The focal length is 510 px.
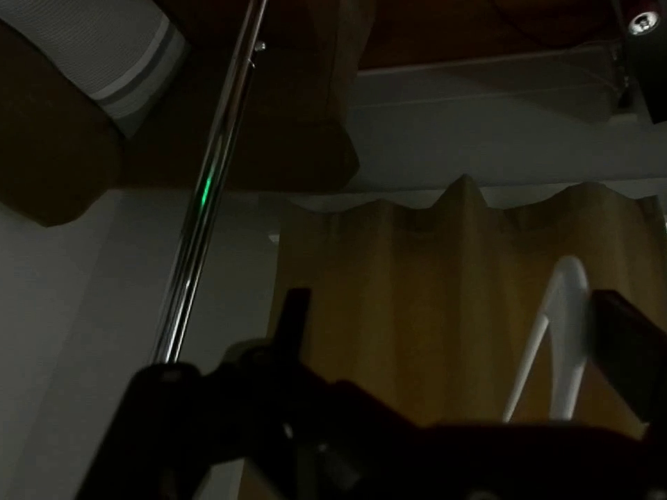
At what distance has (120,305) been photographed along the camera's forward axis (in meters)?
1.592

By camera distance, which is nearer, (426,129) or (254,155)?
(254,155)

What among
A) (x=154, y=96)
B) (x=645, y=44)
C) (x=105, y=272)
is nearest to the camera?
(x=645, y=44)

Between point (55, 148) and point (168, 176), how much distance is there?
0.872ft

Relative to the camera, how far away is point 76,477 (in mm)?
1359

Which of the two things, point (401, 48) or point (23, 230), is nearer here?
point (23, 230)

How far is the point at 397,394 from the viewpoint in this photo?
3.717ft

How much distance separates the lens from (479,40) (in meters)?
1.702

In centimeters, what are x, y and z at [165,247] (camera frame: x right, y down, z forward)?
(-53.7, -0.8, 165.5)

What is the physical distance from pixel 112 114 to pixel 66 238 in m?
0.475

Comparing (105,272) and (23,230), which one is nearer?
(23,230)

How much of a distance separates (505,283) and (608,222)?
28.5 cm

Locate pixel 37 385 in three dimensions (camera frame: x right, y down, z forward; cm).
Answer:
(-83.8, 38.5, 147.4)

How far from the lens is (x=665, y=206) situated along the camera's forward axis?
4.300 ft

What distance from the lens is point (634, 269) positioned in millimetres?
1204

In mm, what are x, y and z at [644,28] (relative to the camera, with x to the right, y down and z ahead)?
(615, -438, 988)

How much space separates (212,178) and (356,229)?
1.053 metres

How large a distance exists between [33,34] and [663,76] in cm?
143.3

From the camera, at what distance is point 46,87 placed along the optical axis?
1.168 metres

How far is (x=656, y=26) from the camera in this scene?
0.998m

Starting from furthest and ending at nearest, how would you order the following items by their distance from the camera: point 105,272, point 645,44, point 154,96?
point 105,272 → point 154,96 → point 645,44

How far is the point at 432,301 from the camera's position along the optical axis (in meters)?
1.262

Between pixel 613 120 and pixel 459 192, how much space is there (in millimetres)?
622
